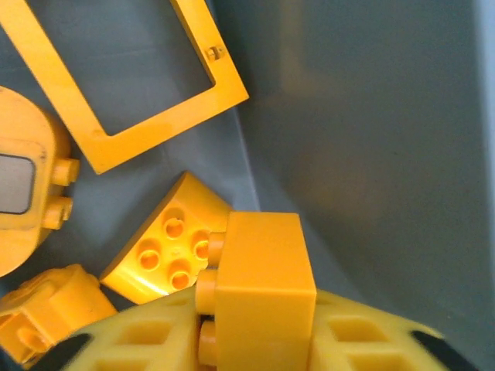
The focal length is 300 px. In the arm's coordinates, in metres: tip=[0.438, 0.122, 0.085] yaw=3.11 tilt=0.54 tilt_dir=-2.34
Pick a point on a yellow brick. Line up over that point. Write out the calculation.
Yellow brick: pixel (263, 278)
Going straight down, the gripper lands at: (209, 259)
Offset right in the picture ~ -0.008 m (as if seen from straight overhead; perspective puts the point's pixel right of the landing spot)
Offset up in the picture ~ 0.018 m (as if seen from straight overhead; perspective puts the point's pixel below the landing spot)
Picture right, in the arm's axes = (cos(yaw), sin(yaw)) = (cos(3.11), sin(3.11)) = (-1.000, 0.032)
Picture up, in the arm's axes = (-sin(yaw), cos(yaw)) = (-0.032, -1.000)
Move = offset right * picture right + offset up * picture up = -0.008 * (-1.000, 0.032) + 0.018 * (-0.032, -1.000) = (0.007, -0.018) m
Target = tip + move = (0.438, 0.122) + (0.007, -0.018) = (0.445, 0.104) m
Length of the move = sqrt(0.007**2 + (-0.018)**2) = 0.019 m
Lined up to begin with (within 0.02 m)? 0.019 < 0.02, so yes
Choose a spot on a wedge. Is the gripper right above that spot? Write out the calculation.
Wedge: pixel (166, 247)
Going straight down, the gripper lands at: (209, 259)
Offset right in the picture ~ -0.018 m
Offset up in the picture ~ 0.006 m
Picture right, in the arm's axes = (cos(yaw), sin(yaw)) = (cos(3.11), sin(3.11)) = (-1.000, 0.032)
Picture up, in the arm's axes = (-sin(yaw), cos(yaw)) = (-0.032, -1.000)
Move = offset right * picture right + offset up * picture up = -0.018 * (-1.000, 0.032) + 0.006 * (-0.032, -1.000) = (0.018, -0.007) m
Target = tip + move = (0.438, 0.122) + (0.018, -0.007) = (0.456, 0.115) m
Length of the move = sqrt(0.018**2 + (-0.007)**2) = 0.019 m
Lined up (within 0.02 m)? 0.019 < 0.02, so yes
